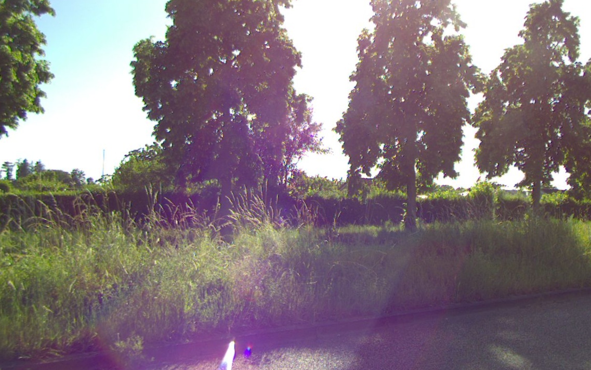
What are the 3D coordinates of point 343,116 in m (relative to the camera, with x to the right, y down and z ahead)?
(2.90, -3.93, 30.74)

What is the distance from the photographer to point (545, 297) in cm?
763

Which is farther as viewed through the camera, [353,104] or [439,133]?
[353,104]

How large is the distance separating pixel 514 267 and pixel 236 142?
14536mm

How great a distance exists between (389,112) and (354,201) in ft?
18.4

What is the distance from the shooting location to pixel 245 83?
2173 cm

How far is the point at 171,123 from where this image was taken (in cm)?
2387

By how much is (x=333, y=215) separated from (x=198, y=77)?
1220 centimetres

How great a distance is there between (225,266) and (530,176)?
34.5 m

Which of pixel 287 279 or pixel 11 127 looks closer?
pixel 287 279

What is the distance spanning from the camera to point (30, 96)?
18.9 metres

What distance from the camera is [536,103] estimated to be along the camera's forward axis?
3372 centimetres

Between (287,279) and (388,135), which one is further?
(388,135)

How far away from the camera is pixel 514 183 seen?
120ft

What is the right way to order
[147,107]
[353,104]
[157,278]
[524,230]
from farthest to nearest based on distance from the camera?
[353,104] → [147,107] → [524,230] → [157,278]

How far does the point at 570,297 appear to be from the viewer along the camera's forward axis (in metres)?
7.94

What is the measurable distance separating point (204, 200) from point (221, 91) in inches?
255

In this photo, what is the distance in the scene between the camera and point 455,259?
8068 millimetres

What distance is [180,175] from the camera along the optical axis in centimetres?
2243

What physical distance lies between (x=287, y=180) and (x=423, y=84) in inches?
359

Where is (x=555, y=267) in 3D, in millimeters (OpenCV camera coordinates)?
(4297, 1309, 8499)

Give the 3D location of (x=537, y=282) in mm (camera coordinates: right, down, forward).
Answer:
(3694, 1423, 7831)

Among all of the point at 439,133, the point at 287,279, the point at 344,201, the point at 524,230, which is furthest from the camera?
the point at 344,201
